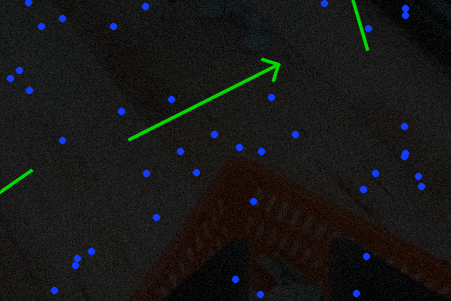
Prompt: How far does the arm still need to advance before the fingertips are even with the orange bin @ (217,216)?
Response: I'd say 0.10 m.

